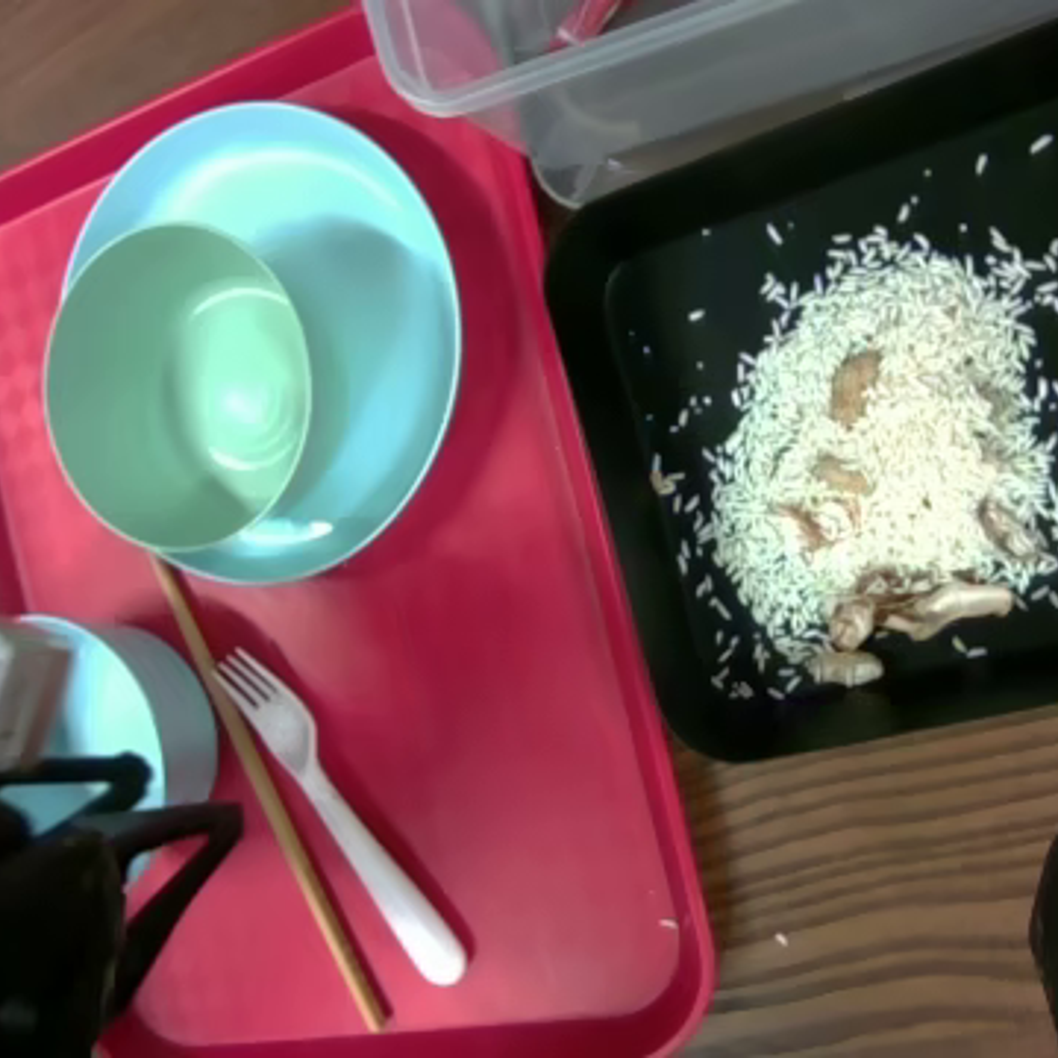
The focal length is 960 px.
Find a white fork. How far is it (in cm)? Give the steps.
Location: (274, 709)
Edge pixels: (236, 654), (457, 980)
Size in the image = √((457 − 236)² + (980 − 654)²) = 394 px
Real size ≈ 16.0 cm
Depth = focal length × real size / size in the image = 960 × 16.0 / 394 = 39.0 cm
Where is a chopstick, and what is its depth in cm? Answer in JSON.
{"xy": [354, 971], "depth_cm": 39.1}
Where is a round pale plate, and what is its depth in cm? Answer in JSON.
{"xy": [263, 171], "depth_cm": 37.5}
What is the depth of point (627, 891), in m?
0.36
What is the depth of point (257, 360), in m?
0.39
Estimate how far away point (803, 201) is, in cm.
32.1
